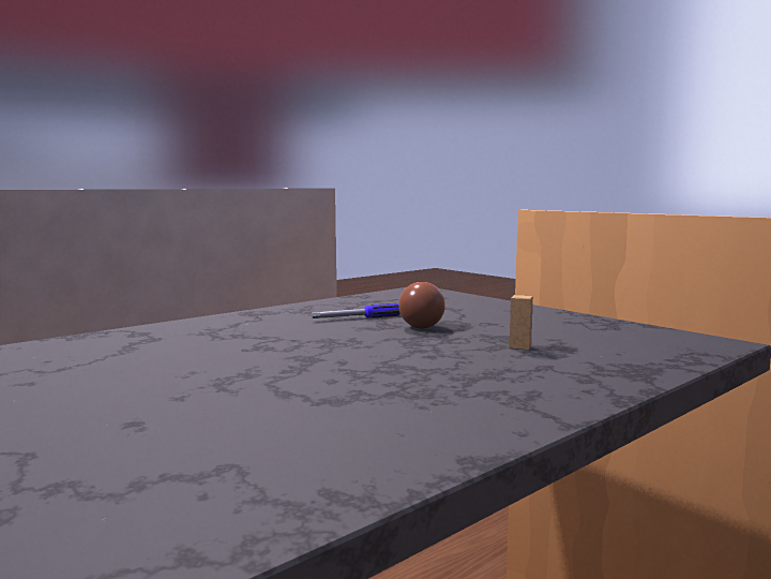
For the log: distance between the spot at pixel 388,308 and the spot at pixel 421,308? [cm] 10.0
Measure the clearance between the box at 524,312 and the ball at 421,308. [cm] 9.8
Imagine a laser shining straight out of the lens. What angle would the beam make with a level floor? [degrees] 9
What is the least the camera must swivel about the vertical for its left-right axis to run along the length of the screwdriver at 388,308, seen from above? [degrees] 19
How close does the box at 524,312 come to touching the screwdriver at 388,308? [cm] 19.2
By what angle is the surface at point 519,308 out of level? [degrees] 90
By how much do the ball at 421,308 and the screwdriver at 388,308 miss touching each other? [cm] 4.5
